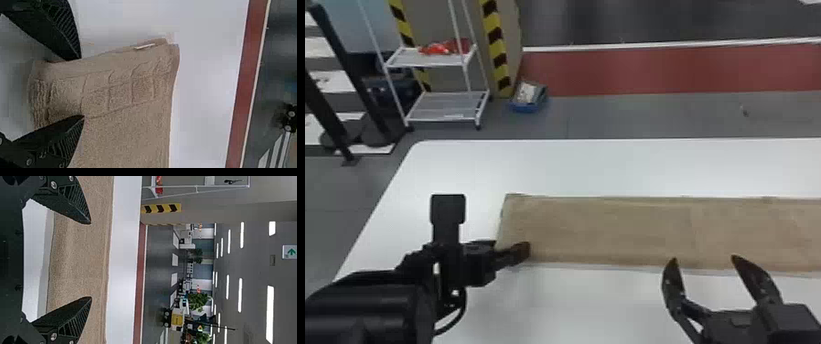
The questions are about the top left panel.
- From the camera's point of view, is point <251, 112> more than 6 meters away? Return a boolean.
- false
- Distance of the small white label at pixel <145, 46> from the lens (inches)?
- 9.2 inches
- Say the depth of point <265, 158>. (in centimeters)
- 407.4 centimeters
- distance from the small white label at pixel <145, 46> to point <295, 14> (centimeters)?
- 411.0 centimeters
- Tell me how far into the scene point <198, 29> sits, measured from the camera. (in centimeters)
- 28.9 centimeters
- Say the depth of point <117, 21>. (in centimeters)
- 20.3 centimeters
